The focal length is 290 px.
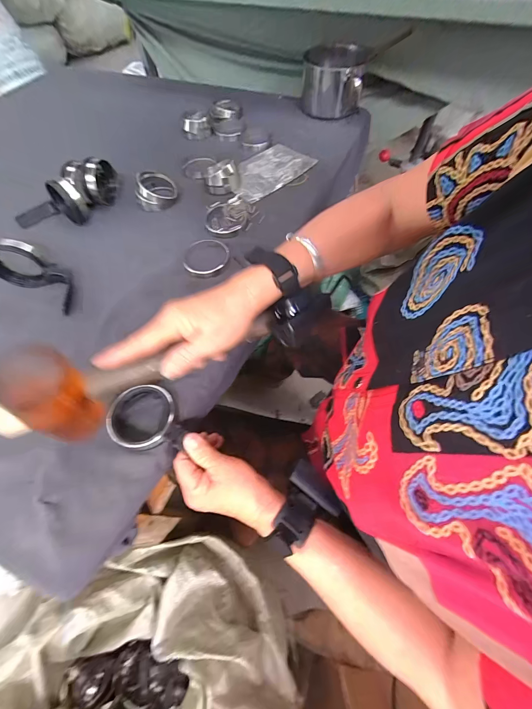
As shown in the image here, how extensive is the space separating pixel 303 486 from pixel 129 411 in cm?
22.0

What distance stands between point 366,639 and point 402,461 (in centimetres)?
17.6

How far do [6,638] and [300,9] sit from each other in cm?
124.5

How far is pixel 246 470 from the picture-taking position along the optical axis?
31.6 centimetres

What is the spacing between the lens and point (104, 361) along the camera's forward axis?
0.26 meters

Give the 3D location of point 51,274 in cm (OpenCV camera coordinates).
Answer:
(-31.4, -11.7, 43.1)

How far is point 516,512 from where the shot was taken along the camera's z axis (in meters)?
0.14

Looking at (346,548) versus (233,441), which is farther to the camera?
(233,441)

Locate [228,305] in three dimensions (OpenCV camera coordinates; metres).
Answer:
(-0.034, -0.045, 0.272)

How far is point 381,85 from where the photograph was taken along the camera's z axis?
2.273 ft

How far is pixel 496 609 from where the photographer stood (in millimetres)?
153

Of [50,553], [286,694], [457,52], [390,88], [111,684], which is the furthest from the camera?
[390,88]

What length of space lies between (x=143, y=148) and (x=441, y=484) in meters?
1.22

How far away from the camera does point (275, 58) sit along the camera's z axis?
695 mm

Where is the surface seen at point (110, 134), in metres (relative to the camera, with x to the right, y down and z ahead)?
(-0.491, -0.694, 0.930)

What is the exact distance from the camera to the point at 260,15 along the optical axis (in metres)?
0.57

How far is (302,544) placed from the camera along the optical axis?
28.7cm

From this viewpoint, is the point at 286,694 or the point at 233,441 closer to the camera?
the point at 233,441

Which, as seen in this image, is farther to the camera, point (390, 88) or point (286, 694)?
point (390, 88)

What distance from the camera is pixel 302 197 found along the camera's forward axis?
0.54 m

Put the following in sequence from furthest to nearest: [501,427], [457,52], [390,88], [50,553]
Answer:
[390,88], [457,52], [50,553], [501,427]

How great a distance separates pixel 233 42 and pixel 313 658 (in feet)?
4.51

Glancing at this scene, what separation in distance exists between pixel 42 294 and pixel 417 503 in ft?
1.73
